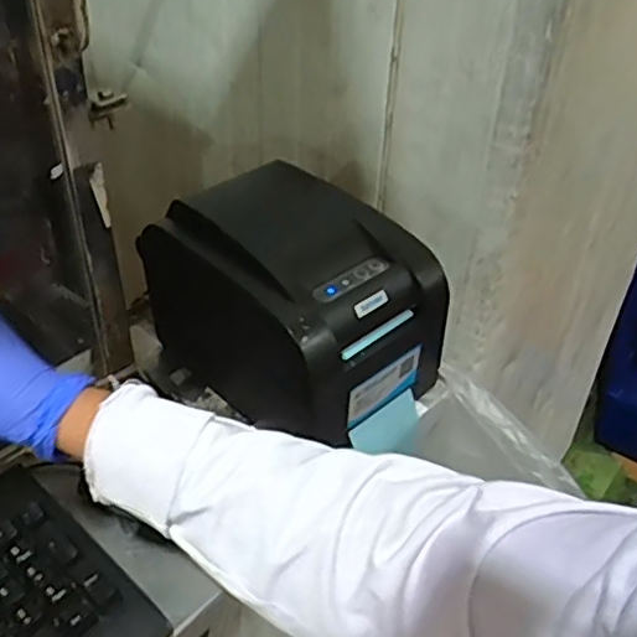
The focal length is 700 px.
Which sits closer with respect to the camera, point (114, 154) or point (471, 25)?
point (471, 25)

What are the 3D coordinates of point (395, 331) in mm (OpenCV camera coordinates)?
(58, 10, 532)

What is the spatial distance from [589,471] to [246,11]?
1.305m

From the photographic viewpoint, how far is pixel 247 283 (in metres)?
0.492

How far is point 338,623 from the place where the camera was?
1.196ft

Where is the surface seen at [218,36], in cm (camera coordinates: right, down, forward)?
(-10.9, -30.9, 75.9)

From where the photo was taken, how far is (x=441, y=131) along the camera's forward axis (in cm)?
64.1

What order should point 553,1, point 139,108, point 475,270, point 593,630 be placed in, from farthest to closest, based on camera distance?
point 139,108 > point 475,270 > point 553,1 > point 593,630

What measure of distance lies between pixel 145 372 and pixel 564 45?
44.6 centimetres

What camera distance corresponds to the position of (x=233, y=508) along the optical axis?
37.5cm

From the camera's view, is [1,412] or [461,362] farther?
[461,362]

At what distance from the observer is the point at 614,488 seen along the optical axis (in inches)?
66.00

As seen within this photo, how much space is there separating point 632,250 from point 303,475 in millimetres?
1109

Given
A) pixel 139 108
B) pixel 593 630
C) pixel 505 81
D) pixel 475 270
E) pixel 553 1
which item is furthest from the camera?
pixel 139 108

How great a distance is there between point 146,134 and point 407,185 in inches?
15.96

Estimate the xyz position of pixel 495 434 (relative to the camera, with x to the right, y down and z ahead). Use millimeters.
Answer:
(154, 101, 623)

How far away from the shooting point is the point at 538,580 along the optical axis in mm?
306

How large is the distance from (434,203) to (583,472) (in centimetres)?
114.2

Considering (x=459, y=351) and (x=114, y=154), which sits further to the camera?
(x=114, y=154)

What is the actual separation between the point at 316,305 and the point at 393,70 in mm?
277

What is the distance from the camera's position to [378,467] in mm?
383

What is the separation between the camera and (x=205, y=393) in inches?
23.50

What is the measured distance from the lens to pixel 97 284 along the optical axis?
53.3 cm
